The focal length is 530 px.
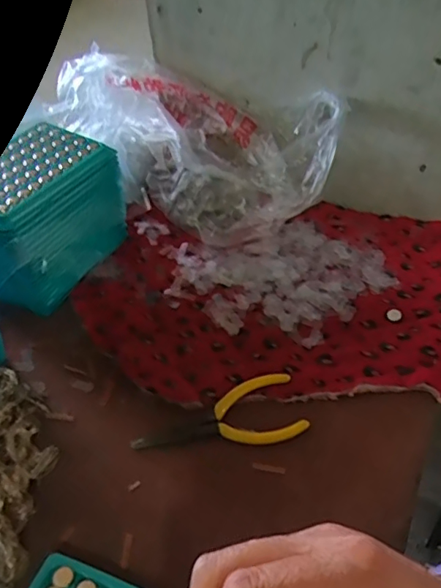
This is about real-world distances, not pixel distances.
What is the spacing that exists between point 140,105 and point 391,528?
453mm

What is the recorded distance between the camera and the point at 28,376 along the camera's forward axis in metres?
0.433

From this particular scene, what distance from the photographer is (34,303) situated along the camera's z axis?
46.4cm

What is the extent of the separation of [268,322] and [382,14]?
0.866 ft

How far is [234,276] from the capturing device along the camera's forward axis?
0.485 m

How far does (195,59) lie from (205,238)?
180mm

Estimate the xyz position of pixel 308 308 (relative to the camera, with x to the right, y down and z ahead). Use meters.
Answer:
(0.076, 0.013, 0.456)

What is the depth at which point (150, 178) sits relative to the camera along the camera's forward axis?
569 mm

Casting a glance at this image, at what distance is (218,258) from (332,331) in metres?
0.134

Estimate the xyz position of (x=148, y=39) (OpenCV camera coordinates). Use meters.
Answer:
(-0.073, -0.256, 0.542)

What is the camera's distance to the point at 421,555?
99.8 centimetres

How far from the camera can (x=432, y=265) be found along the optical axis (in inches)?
19.24

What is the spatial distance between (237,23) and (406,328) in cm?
31.4

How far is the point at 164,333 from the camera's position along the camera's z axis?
17.37 inches

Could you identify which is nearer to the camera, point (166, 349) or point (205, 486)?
point (205, 486)

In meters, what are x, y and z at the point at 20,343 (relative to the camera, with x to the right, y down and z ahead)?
(-0.173, 0.043, 0.459)

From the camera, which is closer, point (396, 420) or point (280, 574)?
point (280, 574)

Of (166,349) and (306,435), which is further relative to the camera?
(166,349)

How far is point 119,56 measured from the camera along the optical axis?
0.556m

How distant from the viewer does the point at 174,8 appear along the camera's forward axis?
51.4 cm

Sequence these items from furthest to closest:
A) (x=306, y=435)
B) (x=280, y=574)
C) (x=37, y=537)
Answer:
(x=306, y=435), (x=37, y=537), (x=280, y=574)

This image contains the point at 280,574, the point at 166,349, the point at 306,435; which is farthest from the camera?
the point at 166,349

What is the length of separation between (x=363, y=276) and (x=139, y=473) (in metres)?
0.260
